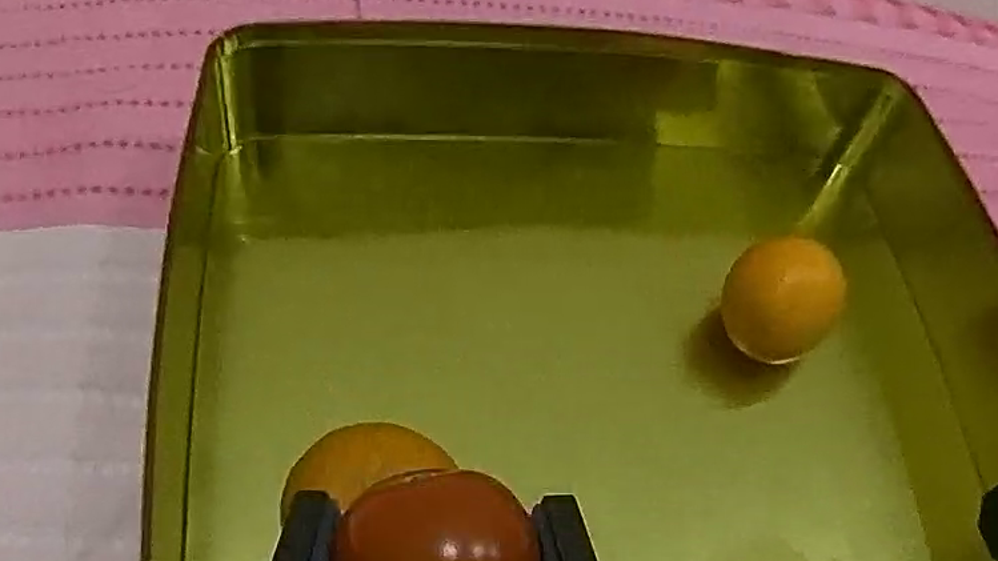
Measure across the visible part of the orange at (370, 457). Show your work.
Actual size ≈ 3.4 cm
Edges: (283, 490), (426, 437)
Apparent size = √((426 - 283)² + (490 - 437)²) = 153 px
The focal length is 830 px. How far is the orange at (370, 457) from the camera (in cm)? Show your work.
Depth = focal length · actual size / apparent size = 830 · 3.4 / 153 = 18.4 cm
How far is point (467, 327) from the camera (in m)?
0.236
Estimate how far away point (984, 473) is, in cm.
22.0
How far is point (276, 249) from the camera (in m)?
0.245
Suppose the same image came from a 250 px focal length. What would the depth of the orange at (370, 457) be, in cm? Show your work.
Depth = focal length · actual size / apparent size = 250 · 3.4 / 153 = 5.6 cm
